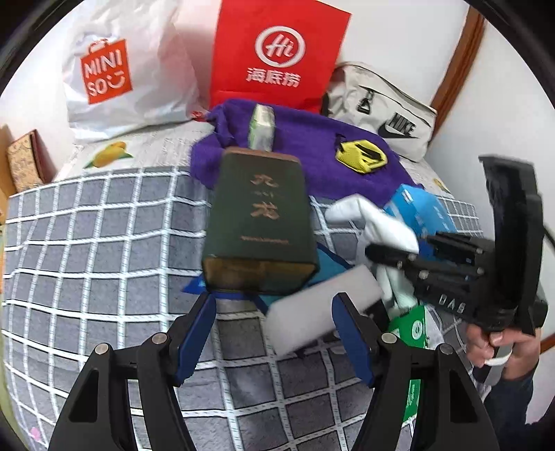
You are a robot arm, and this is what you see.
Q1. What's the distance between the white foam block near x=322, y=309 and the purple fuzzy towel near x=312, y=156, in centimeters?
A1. 26.0 cm.

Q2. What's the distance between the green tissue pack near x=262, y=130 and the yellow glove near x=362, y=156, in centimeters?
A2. 19.2 cm.

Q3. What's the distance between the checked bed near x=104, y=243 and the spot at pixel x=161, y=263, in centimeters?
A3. 7.4 cm.

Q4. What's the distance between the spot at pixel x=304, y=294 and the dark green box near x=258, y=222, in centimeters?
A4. 5.6 cm.

